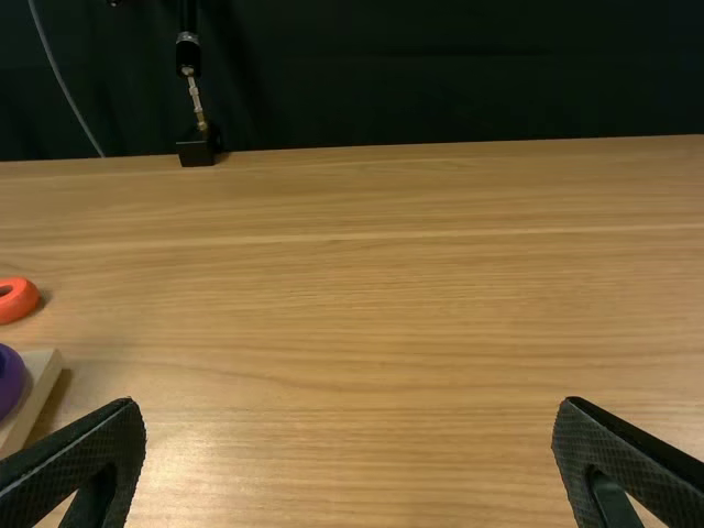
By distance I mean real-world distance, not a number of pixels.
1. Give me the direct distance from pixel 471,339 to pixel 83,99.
About 73.5 cm apart.
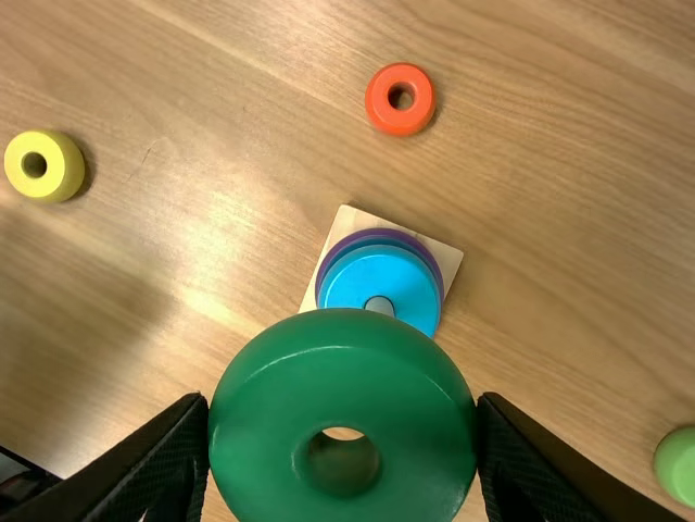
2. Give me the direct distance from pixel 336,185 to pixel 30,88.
About 22.2 cm apart.
